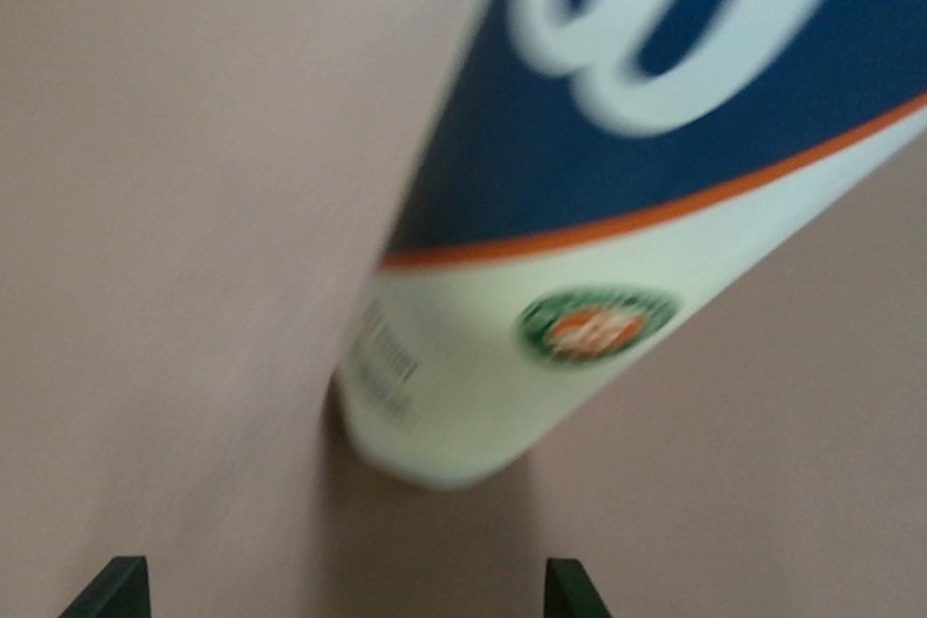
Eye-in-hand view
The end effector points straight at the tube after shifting 4.7 cm to the right and 8.2 cm up.
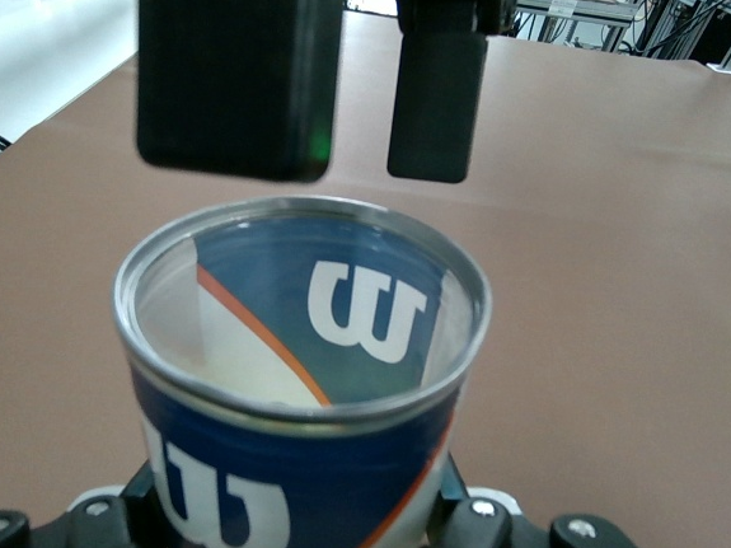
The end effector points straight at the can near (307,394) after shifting 0.1 cm to the right and 2.6 cm up.
